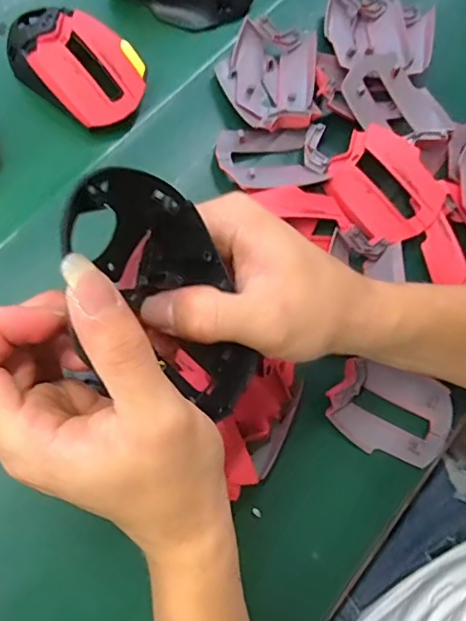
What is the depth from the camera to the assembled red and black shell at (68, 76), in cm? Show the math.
Opposite edges: (12, 22), (138, 111)
True size parallel to the image plane ≈ 11.3 cm
Size in the image = √((138 − 12)² + (111 − 22)²) = 154 px
Focal length ≈ 530 px
Depth = focal length × true size / size in the image = 530 × 11.3 / 154 = 38.9 cm
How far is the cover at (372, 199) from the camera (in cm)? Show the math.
Opposite edges: (350, 137), (435, 221)
True size parallel to the image plane ≈ 8.3 cm
Size in the image = √((435 − 350)² + (221 − 137)²) = 120 px
Depth = focal length × true size / size in the image = 530 × 8.3 / 120 = 36.7 cm
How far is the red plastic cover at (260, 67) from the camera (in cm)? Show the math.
Opposite edges: (266, 19), (266, 131)
True size parallel to the image plane ≈ 8.4 cm
Size in the image = 131 − 19 = 112 px
Depth = focal length × true size / size in the image = 530 × 8.4 / 112 = 39.8 cm
